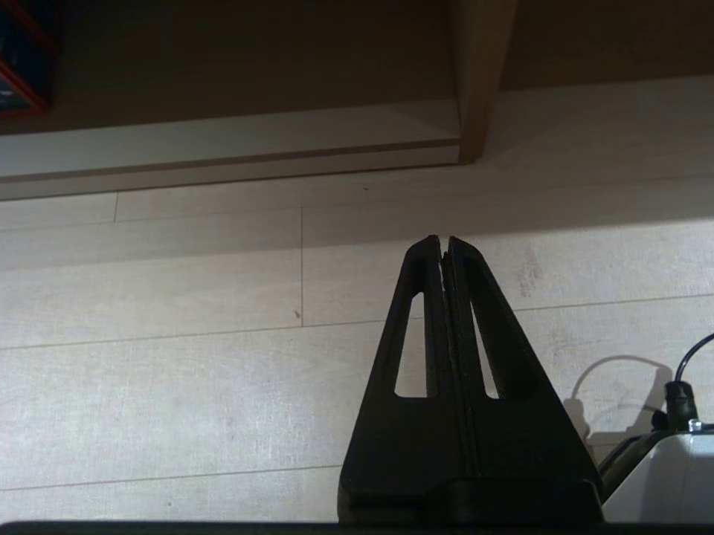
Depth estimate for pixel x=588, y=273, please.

~69.7 centimetres.

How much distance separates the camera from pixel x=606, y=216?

~71.9 centimetres.

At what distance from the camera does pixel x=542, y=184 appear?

~74.8 centimetres.

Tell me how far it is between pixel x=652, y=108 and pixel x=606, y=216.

~21.9 centimetres.

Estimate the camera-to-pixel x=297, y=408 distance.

~68.7 centimetres.

